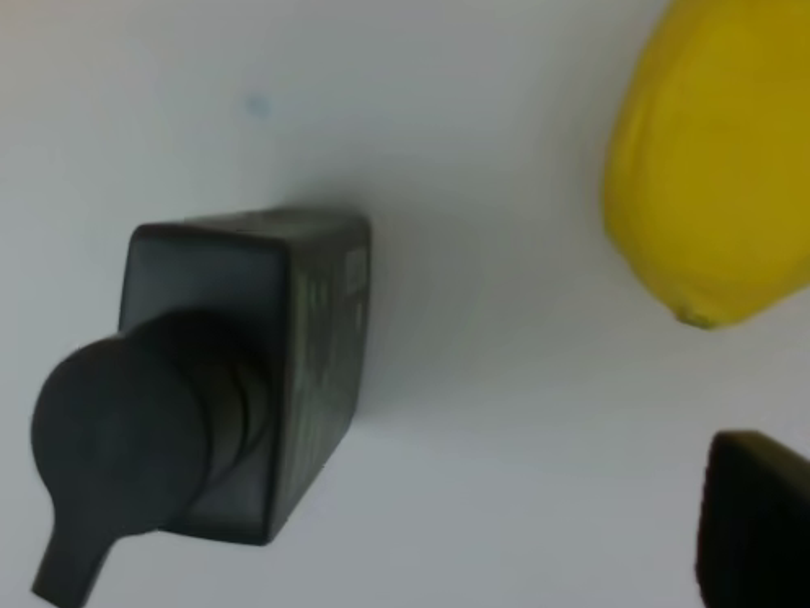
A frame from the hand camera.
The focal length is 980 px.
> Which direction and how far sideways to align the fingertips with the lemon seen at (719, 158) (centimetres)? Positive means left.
-9.3
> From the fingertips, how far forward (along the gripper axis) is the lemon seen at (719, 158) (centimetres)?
11.3
